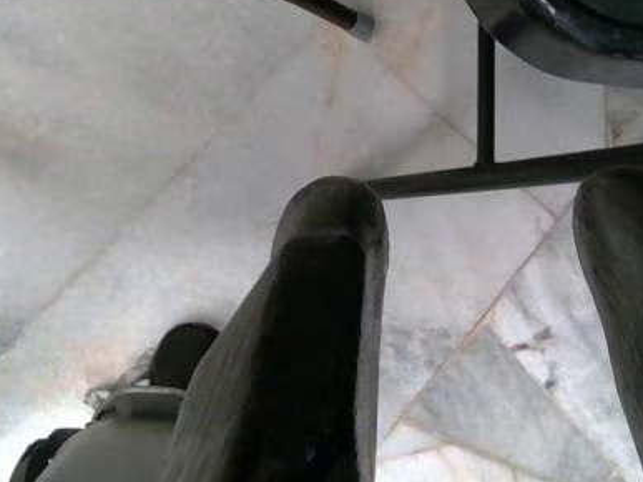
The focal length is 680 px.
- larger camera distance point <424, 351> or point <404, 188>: point <424, 351>
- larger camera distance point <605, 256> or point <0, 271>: point <0, 271>
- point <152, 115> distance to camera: 64 cm
